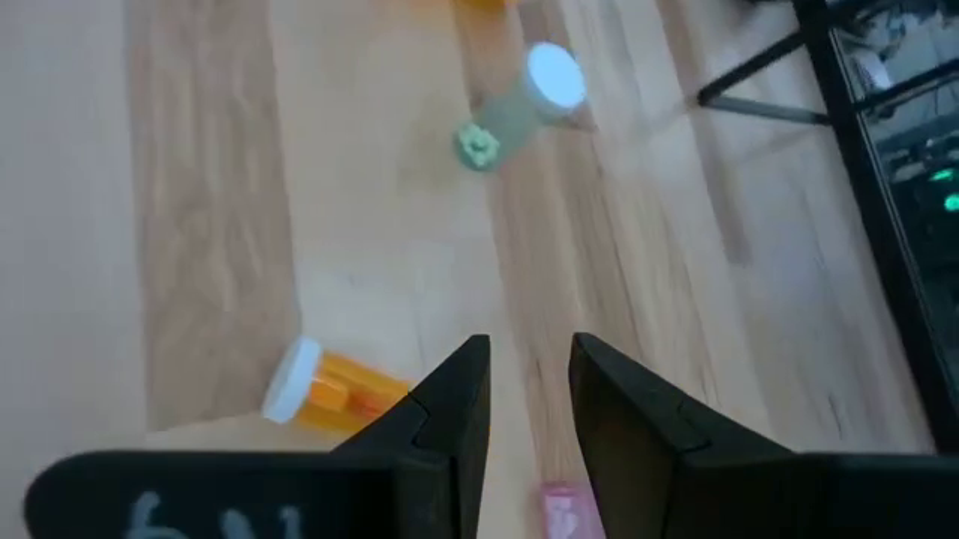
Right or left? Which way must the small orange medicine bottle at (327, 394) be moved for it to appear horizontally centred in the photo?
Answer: Right.
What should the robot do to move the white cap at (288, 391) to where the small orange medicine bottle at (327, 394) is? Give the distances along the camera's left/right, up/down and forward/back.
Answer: Right by 8 mm, down by 4 mm and forward by 12 mm.
